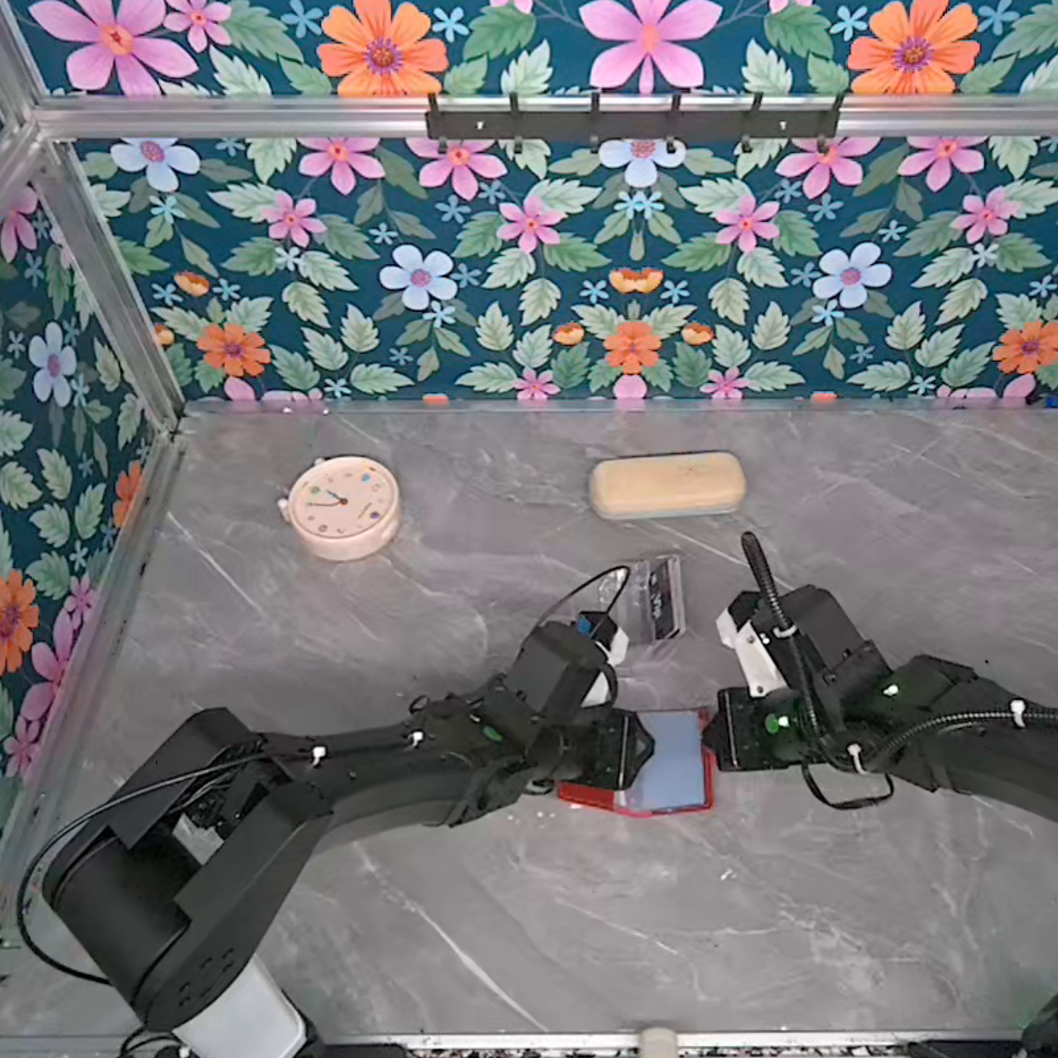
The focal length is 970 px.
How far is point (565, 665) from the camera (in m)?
0.719
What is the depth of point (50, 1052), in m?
0.793
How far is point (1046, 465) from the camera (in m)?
1.170
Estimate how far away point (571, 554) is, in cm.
109.8
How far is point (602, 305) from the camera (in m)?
1.158
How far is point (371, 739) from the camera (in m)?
0.589
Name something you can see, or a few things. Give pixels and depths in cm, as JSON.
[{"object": "pink round alarm clock", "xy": [342, 506], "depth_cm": 110.6}, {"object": "beige glasses case", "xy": [650, 482], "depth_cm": 110.6}]
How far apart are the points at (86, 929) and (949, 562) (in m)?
0.911
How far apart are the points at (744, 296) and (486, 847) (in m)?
0.675
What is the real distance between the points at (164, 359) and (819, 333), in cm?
81.9
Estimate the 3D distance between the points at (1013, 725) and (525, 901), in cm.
47.5
